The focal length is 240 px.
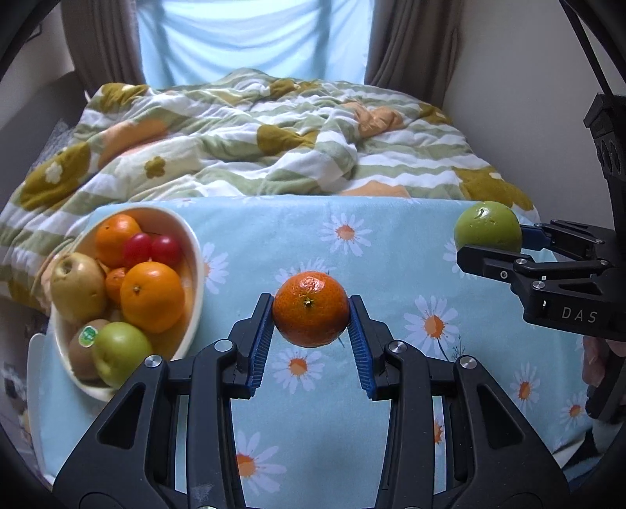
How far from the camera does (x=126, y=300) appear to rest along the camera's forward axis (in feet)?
0.454

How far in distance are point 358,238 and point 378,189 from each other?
0.306m

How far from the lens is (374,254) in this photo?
9.40 inches

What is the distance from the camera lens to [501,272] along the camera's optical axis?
107 millimetres

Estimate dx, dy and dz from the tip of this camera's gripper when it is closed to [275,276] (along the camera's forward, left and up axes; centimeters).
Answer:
(8.9, 3.3, 0.1)

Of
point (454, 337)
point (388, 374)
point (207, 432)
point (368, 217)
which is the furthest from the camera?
point (368, 217)

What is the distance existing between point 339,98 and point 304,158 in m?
0.502

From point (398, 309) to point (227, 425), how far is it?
0.190 meters

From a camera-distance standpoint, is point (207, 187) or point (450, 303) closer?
point (450, 303)

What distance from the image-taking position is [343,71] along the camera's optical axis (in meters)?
1.165

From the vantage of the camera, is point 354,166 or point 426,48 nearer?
point 354,166

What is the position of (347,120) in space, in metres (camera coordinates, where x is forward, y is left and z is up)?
(0.651, -0.108, 0.352)

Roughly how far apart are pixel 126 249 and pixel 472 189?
2.170ft

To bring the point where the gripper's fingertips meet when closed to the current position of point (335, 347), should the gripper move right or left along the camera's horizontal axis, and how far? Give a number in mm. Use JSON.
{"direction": "right", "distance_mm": 20}

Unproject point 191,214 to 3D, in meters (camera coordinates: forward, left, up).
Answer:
(0.256, 0.139, 0.029)

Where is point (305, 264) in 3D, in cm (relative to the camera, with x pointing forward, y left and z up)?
(22.8, 0.5, -2.4)

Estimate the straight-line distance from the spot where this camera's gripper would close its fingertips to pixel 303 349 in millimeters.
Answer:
75

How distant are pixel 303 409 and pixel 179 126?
846 millimetres

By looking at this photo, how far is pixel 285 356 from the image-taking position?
177 millimetres

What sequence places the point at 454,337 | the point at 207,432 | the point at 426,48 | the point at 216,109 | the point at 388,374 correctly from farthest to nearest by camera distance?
the point at 426,48 > the point at 216,109 > the point at 454,337 > the point at 388,374 > the point at 207,432

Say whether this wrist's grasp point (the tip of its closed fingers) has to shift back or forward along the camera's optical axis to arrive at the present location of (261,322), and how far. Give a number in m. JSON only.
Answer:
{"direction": "back", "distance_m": 0.037}

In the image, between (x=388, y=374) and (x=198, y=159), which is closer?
(x=388, y=374)

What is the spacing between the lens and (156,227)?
0.714ft

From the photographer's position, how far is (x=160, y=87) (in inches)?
41.11

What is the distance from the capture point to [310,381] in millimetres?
166

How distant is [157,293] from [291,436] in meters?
0.148

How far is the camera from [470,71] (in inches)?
29.21
